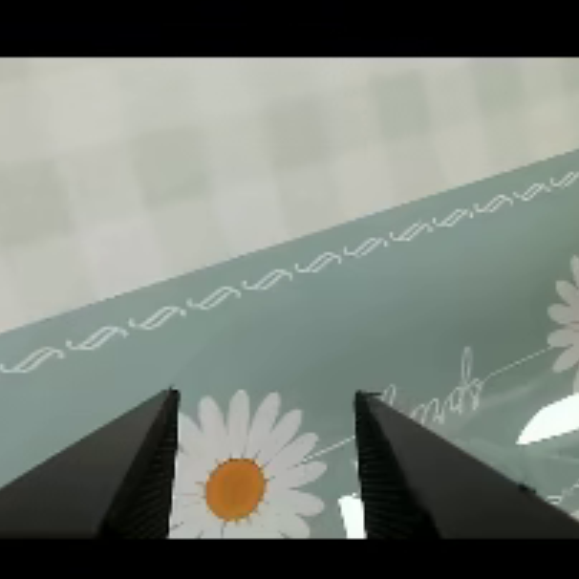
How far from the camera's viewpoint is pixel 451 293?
456 mm

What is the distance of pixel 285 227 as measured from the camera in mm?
403

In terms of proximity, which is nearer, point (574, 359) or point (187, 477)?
point (187, 477)

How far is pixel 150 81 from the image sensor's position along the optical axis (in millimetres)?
366

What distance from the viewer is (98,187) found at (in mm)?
358

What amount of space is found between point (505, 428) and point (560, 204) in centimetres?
16.2

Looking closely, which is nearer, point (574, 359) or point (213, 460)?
point (213, 460)

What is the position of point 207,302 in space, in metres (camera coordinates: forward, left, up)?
(0.387, 0.046, -0.007)

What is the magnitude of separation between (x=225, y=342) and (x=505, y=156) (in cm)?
23.0

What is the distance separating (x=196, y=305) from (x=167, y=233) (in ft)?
0.14

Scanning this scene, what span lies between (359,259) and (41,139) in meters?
0.19

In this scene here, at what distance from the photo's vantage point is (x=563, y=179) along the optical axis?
49.0cm

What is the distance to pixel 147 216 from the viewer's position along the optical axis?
0.37 m

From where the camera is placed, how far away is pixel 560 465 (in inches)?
19.90

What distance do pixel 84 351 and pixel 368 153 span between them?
0.20m

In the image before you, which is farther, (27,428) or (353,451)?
(353,451)

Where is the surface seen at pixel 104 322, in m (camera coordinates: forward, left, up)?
(0.363, 0.098, -0.017)

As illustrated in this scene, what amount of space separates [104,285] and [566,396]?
340 mm

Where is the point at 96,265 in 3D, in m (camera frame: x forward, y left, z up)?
(0.359, 0.101, 0.013)

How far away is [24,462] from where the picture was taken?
0.35 meters

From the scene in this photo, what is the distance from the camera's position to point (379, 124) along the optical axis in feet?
1.40
